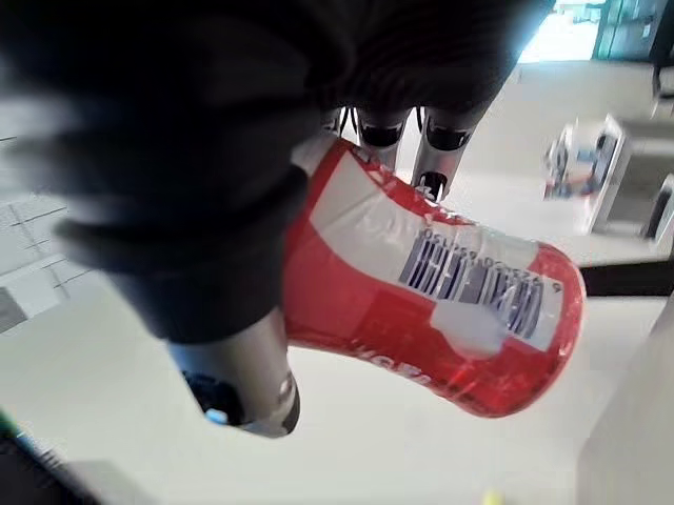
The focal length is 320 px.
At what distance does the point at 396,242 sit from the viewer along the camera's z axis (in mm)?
86

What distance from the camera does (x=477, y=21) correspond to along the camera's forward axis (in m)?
0.06

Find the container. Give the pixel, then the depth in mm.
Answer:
(421, 305), 86 mm

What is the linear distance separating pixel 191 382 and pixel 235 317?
0.074 ft

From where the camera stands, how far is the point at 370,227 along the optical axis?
0.09 m

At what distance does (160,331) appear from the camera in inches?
2.53

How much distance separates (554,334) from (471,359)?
23mm

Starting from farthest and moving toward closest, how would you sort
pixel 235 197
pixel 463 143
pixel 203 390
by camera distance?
pixel 463 143
pixel 203 390
pixel 235 197

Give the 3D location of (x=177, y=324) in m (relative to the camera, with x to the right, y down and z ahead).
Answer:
(-0.030, 0.012, 0.062)

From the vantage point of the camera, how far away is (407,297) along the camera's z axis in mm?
85

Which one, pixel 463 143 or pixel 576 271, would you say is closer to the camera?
pixel 576 271

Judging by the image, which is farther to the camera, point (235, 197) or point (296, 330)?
point (296, 330)

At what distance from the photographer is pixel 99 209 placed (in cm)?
5.1

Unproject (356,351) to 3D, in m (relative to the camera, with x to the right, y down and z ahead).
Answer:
(0.008, 0.024, 0.089)

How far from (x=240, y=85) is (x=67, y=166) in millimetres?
28

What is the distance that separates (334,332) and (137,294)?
1.87 inches

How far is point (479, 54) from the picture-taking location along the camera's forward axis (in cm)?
7.2

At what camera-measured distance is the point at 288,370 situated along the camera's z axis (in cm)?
8.4
